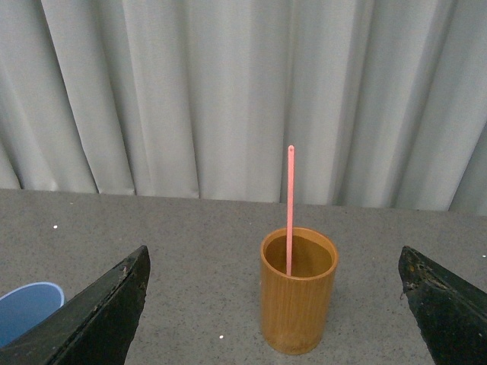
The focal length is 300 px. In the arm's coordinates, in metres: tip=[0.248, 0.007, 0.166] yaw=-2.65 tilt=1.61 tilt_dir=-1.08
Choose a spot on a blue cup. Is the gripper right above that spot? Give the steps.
Blue cup: at (33, 302)
Going straight down, the gripper lands: below the image
Gap right in the image ≈ -0.222 m
Gap up in the image ≈ 0.130 m
Image right, in the arm's axes = (cos(yaw), sin(yaw)) = (cos(-2.65), sin(-2.65)) = (-0.882, -0.472)
Image up, in the arm's axes = (-sin(yaw), cos(yaw)) = (0.472, -0.882)
Move = gap right × image right + gap up × image up = -0.222 × (-0.882, -0.472) + 0.130 × (0.472, -0.882) = (0.257, -0.010) m
New position = tip + move = (0.248, 0.007) + (0.257, -0.010) = (0.505, -0.003) m
Distance to move = √(0.257² + (-0.010)²) = 0.257 m
Lined up (within 0.02 m)? 0.257 ≥ 0.02, so no
